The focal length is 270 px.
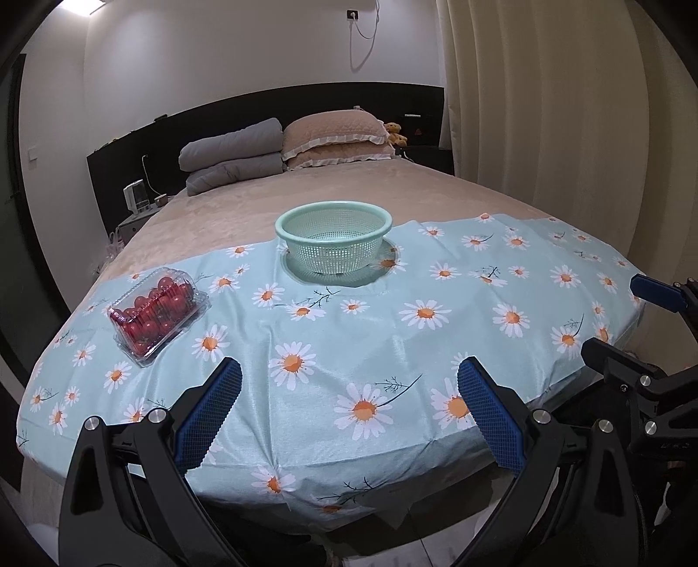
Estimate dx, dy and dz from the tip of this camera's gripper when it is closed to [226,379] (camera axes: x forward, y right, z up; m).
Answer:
(-0.035, -0.049, -0.004)

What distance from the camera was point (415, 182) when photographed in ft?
3.109

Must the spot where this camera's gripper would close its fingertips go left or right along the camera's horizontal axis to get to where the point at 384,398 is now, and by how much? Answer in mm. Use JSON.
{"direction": "right", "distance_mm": 38}

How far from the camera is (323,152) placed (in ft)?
4.864

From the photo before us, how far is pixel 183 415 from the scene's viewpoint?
0.067 metres

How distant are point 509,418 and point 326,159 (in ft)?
5.393

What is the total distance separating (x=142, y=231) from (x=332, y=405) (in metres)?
1.090

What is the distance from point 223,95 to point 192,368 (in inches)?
78.25

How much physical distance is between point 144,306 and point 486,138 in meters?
1.847

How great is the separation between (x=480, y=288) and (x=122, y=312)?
56.9 cm

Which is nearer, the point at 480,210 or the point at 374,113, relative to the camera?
the point at 480,210

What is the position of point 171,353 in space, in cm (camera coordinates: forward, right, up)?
(31.1, -25.0, -9.7)

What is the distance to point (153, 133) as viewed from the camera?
1351 mm

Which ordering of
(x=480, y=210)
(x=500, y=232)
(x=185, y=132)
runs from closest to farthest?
1. (x=500, y=232)
2. (x=480, y=210)
3. (x=185, y=132)

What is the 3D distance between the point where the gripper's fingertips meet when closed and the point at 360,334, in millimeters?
204

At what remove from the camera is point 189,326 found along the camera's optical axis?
0.357 m

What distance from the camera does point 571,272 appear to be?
38.0 cm

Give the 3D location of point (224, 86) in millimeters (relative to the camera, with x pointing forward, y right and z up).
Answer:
(1398, -902, 1428)

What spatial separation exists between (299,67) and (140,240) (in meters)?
1.641

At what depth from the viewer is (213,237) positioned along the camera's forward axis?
660 millimetres

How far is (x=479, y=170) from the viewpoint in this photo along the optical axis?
153.2cm

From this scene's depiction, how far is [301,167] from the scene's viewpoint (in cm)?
148.6

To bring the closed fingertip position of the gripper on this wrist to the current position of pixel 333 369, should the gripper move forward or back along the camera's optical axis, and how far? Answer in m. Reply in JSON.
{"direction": "forward", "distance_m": 0.160}

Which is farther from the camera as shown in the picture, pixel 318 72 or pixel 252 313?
pixel 318 72

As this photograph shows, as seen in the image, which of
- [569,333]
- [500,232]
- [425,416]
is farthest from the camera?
[500,232]

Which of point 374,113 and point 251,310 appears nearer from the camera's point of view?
point 251,310

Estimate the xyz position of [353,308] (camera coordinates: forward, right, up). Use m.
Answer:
(0.380, 0.007, -0.034)
